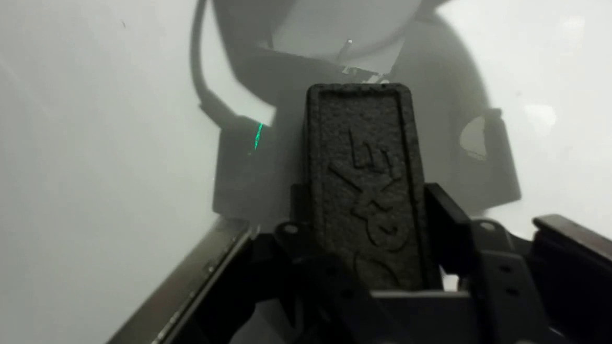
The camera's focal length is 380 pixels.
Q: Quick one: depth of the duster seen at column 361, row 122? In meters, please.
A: approx. 0.176 meters
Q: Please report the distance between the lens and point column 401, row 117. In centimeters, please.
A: approx. 17.7 centimeters
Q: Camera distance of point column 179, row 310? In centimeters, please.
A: approx. 8.7 centimeters
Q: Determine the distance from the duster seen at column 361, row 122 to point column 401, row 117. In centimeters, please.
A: approx. 1.9 centimeters
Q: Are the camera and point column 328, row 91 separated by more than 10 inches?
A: no
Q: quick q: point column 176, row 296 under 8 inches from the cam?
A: yes
